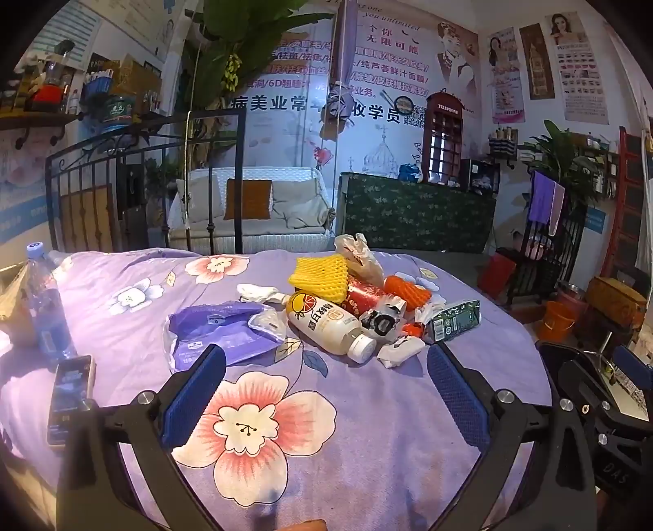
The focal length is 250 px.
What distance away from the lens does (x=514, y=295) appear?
1.512 meters

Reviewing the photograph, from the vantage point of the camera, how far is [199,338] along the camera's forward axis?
31.7 cm

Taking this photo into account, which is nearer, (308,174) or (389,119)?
(308,174)

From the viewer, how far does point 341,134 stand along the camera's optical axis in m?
2.600

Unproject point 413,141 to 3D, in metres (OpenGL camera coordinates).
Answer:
(1.072, 1.669, -2.714)

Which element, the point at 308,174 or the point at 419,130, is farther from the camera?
the point at 419,130

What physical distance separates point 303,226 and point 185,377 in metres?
1.641

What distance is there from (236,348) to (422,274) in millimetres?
462

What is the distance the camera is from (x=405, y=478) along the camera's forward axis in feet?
0.544

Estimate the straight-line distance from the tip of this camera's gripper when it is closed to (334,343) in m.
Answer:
0.215

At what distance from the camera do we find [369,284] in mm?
421

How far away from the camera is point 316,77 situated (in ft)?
7.450

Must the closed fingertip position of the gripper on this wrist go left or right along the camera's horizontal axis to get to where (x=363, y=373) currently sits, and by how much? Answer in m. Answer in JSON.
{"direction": "right", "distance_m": 0.045}

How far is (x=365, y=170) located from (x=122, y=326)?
115.35 inches

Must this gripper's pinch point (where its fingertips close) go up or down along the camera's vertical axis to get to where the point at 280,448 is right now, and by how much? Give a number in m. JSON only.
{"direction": "down", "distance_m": 0.132}

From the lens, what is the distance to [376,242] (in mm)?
2647

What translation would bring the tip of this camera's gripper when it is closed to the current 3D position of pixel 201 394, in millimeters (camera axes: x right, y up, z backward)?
(-49, -11, 51)

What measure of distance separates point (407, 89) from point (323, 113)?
118.3cm

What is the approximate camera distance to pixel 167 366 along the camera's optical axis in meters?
0.275

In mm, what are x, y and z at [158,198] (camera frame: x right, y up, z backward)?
(-1747, 789, -2079)

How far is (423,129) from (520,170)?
1.353m

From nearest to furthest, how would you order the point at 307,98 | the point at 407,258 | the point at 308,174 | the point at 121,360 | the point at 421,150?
the point at 121,360, the point at 407,258, the point at 308,174, the point at 307,98, the point at 421,150

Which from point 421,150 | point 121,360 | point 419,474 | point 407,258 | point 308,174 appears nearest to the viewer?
point 419,474

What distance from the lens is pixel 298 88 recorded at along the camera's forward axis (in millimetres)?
2308

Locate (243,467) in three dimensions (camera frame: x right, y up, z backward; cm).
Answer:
(-7.7, -17.5, -17.0)

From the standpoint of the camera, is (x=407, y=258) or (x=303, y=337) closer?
(x=303, y=337)

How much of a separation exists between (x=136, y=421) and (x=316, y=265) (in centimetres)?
37.6
